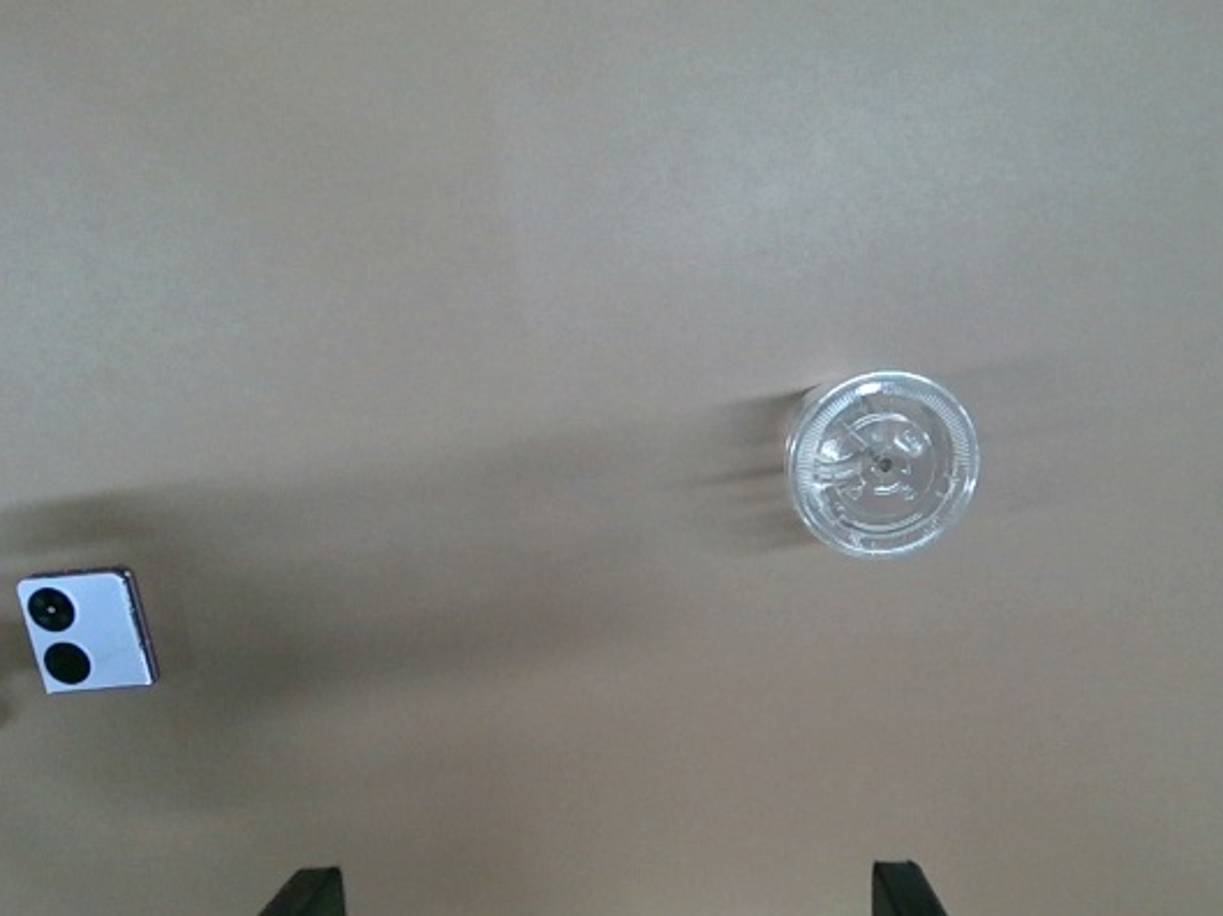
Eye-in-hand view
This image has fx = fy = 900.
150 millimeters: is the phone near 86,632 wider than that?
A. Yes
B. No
B.
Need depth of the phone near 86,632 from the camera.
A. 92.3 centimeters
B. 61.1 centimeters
B.
